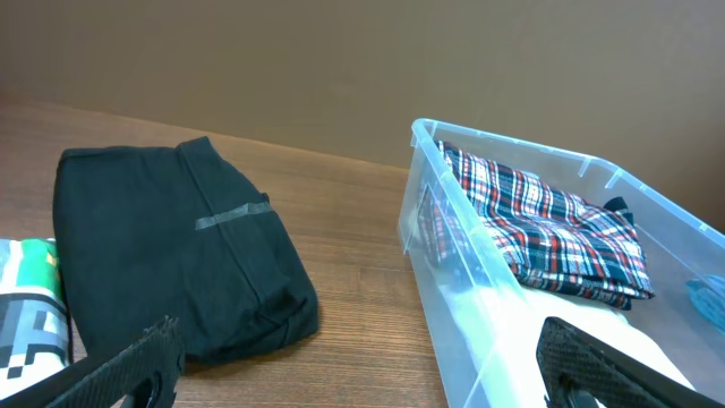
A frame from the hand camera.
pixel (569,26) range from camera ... 53.6 cm
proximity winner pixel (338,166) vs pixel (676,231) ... Pixel (676,231)
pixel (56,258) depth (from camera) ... 27.1 cm
